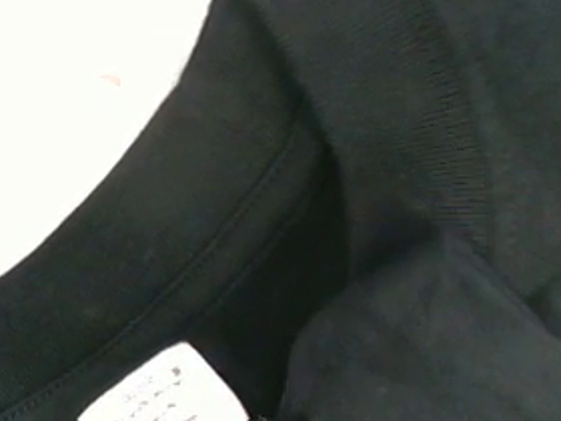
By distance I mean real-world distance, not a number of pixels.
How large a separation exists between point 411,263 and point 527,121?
34 millimetres

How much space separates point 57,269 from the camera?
0.15m

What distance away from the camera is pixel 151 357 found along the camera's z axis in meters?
0.16

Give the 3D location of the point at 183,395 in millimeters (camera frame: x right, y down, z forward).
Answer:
(-21, 39, 164)

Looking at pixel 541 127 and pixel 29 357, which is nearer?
pixel 541 127

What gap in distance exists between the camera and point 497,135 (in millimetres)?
137

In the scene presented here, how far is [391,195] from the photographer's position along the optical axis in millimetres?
144

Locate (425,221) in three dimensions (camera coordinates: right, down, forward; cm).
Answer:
(2.7, 0.2, 14.6)

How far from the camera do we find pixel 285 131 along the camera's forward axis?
152 mm

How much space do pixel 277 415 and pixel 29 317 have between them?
2.16 inches

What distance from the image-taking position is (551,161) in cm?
13.8

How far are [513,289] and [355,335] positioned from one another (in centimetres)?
3.3

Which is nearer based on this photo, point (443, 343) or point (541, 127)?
point (541, 127)

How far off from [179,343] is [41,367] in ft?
0.09

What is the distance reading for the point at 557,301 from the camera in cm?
16.8

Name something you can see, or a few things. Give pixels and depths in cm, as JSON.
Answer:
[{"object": "small white neck label", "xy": [161, 411], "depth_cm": 16.5}]

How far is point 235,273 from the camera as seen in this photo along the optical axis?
0.517 ft
